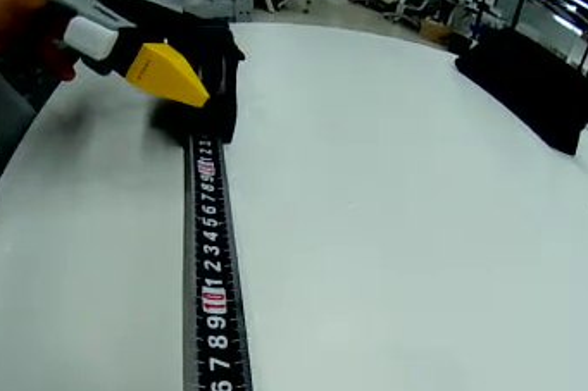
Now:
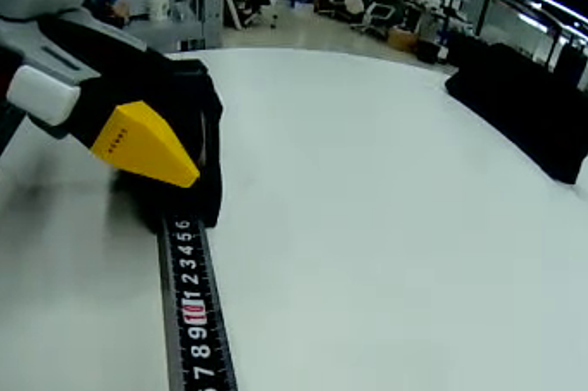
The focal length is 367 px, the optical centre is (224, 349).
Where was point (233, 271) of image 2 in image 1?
[247, 175]
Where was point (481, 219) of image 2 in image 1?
[472, 165]
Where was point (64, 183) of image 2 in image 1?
[109, 117]
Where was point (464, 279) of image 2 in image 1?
[449, 202]
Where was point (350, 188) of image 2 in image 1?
[353, 129]
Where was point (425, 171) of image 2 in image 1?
[423, 125]
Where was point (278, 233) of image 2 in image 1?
[287, 154]
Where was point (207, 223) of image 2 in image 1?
[229, 141]
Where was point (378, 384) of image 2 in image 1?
[363, 260]
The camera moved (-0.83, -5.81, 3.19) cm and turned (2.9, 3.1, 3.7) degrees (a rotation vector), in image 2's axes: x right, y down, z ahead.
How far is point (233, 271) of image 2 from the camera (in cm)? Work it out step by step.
Match in image 1: (247, 175)
Lens distortion: too large to triangulate
Estimated depth: about 18.5 cm
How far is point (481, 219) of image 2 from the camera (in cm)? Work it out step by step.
Match in image 1: (472, 165)
Lens distortion: too large to triangulate
Estimated depth: about 21.6 cm
